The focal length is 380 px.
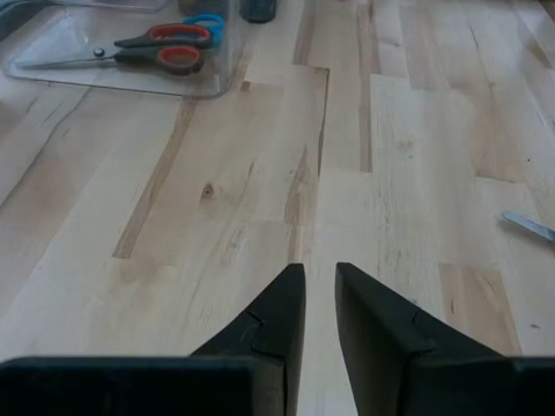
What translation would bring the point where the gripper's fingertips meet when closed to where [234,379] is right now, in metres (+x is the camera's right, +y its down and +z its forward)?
(-0.017, -0.004, -0.075)

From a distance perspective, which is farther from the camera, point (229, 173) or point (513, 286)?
point (229, 173)

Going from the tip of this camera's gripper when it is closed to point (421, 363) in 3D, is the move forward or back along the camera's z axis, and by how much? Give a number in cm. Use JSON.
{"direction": "back", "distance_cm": 5.4}

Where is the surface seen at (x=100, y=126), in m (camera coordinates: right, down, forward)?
(-0.156, -0.072, 0.333)

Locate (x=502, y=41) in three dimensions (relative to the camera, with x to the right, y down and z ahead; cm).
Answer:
(28.8, -21.4, 46.9)

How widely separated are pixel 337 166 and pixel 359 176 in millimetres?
20

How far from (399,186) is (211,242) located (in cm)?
15.5

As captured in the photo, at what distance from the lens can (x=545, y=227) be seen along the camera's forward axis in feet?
0.903

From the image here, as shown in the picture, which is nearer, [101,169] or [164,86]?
[101,169]

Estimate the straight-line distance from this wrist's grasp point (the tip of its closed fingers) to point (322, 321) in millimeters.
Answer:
127

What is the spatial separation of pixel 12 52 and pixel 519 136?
52.2 centimetres

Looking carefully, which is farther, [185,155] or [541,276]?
[185,155]

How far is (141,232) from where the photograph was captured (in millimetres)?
262

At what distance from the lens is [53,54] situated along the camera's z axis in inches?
15.82

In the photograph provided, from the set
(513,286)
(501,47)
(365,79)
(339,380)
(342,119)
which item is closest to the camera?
(339,380)

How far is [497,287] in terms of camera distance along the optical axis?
0.244m

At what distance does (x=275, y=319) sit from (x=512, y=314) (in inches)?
8.87

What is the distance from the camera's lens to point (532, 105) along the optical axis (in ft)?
1.247

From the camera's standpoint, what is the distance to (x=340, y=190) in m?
0.295

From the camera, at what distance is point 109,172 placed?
297 millimetres

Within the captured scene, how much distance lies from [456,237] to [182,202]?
0.667ft

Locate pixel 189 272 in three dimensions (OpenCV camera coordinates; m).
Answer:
(-0.057, 0.042, 0.244)

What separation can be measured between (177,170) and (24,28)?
30.4 cm

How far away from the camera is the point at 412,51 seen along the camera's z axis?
1.448 ft

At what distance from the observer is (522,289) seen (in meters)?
0.243

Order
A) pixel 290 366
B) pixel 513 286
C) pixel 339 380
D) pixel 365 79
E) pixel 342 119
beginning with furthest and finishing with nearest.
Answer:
pixel 365 79 → pixel 342 119 → pixel 513 286 → pixel 339 380 → pixel 290 366

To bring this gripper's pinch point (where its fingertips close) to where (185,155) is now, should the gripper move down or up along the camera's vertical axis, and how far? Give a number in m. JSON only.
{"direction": "up", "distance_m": 0.064}
